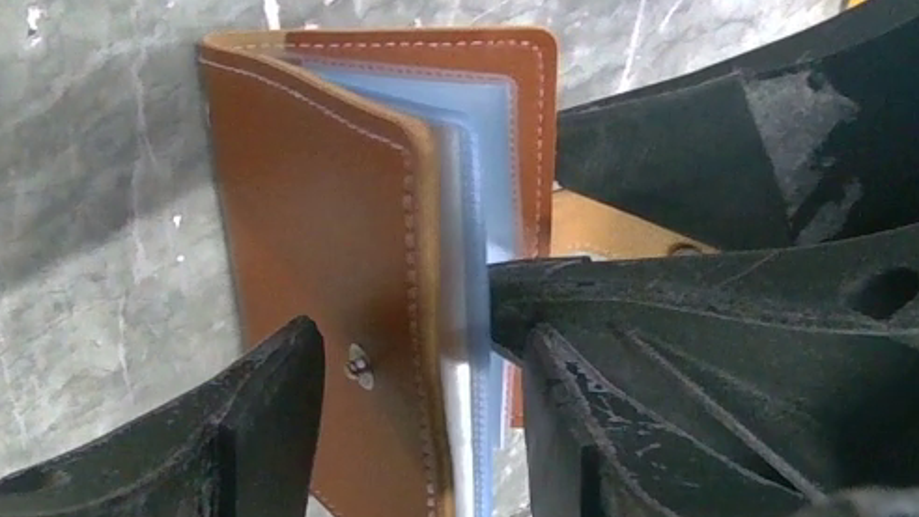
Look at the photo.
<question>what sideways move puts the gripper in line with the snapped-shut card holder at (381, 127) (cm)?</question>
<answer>left: 0.5 cm</answer>
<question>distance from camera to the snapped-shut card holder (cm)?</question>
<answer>12.0 cm</answer>
